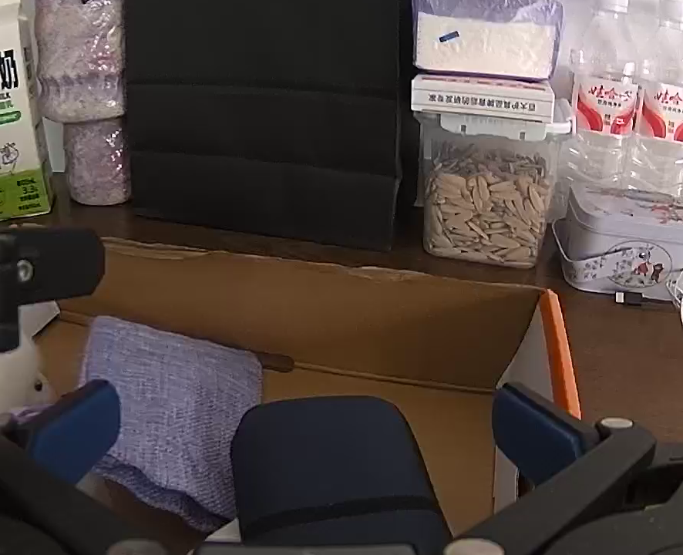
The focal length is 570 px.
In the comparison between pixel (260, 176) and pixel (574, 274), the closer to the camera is pixel (574, 274).
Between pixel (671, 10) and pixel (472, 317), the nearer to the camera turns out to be pixel (472, 317).
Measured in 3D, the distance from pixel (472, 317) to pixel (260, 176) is 10.1 inches.
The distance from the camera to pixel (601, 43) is 16.8 inches.
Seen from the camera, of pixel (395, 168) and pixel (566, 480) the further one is pixel (395, 168).
